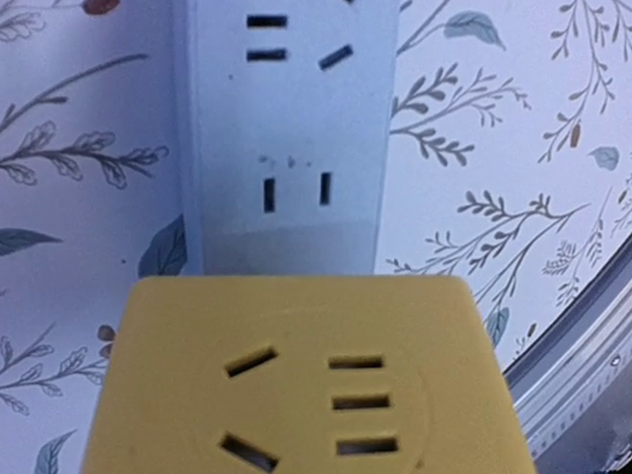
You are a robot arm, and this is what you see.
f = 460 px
[request] What's the distance to the spot at (390, 344) from the camera position? Tell me briefly.
[reply] Approximately 64 millimeters.
[request] Tell me if the spot at (583, 262) is farther away than the spot at (40, 239).
[reply] yep
[request] Am I right that the spot at (314, 359) is closer to the camera than the spot at (408, 143), or not?
[reply] yep
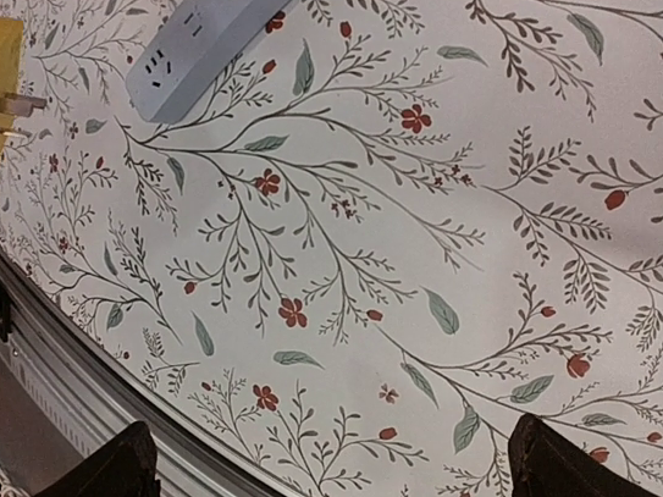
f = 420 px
[request] What's the distance to the spot at (349, 187) from the camera position? Tell me briefly.
[reply] Approximately 209 millimeters.
[request] Tell me if the spot at (573, 440) is farther away than the spot at (65, 6).
[reply] nope
[request] Am I right that the spot at (250, 447) is closer to the camera than the spot at (620, 362), or not?
[reply] nope
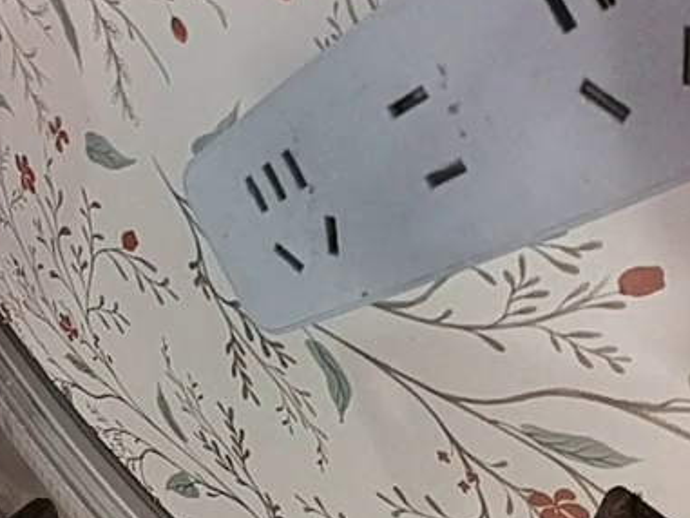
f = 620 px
[request] What's the distance to the spot at (654, 339) from the camera position? Tell me briefly.
[reply] Approximately 112 millimeters.
[request] Tell me if the spot at (642, 281) is farther away than the spot at (49, 401).
[reply] nope
[request] Am I right that the spot at (189, 67) is closer to the camera than the spot at (596, 0), or not?
[reply] nope
